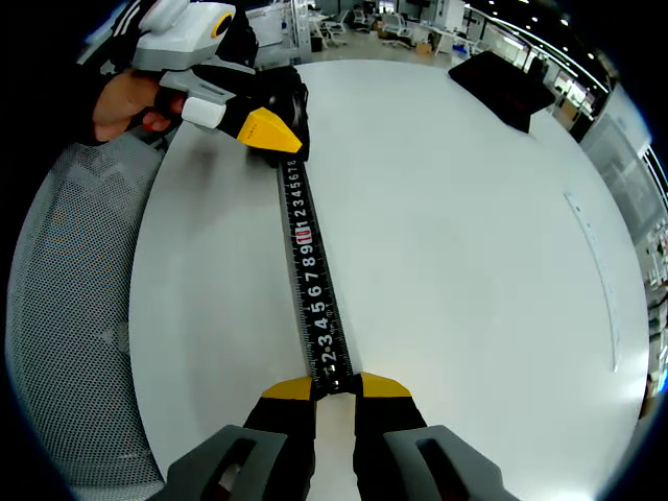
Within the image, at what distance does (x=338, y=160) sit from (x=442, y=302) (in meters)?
0.15

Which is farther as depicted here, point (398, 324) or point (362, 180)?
point (362, 180)

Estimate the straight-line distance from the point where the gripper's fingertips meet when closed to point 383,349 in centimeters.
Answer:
2.9

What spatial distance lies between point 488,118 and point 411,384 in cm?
38.2

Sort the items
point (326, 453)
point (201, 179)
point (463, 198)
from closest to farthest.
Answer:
point (326, 453)
point (463, 198)
point (201, 179)

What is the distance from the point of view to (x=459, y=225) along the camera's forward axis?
0.16m

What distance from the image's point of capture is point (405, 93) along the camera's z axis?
0.820 feet

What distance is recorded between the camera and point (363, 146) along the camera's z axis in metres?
0.20

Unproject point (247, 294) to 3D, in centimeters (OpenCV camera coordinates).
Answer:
(-6.3, 2.1, 14.8)

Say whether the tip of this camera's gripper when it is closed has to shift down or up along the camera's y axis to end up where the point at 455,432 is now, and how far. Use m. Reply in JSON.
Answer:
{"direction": "down", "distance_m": 0.055}

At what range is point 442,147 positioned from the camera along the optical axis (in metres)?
0.20

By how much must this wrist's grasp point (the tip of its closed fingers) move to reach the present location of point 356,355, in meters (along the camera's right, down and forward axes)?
(0.009, -0.005, 0.007)

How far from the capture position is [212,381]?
124 mm

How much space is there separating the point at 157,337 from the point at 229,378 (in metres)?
0.08

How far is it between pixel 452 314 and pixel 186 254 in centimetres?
21.9

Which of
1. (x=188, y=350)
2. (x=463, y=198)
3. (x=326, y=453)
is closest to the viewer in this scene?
(x=326, y=453)

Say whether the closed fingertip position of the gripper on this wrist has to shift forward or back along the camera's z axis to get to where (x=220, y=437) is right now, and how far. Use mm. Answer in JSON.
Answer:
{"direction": "back", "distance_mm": 80}

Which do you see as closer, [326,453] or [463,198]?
[326,453]

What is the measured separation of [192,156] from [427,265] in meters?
0.30

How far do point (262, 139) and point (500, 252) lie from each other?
21.6cm

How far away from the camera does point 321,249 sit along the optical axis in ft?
0.44

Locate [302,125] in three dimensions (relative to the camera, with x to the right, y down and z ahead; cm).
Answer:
(-3.0, -12.5, 16.8)

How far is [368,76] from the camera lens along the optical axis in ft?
0.92

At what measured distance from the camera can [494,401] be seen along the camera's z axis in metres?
0.11

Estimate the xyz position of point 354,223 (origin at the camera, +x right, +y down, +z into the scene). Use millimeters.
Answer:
(14, -32, 166)

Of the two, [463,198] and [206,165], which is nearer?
[463,198]

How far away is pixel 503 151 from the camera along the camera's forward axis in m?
0.20
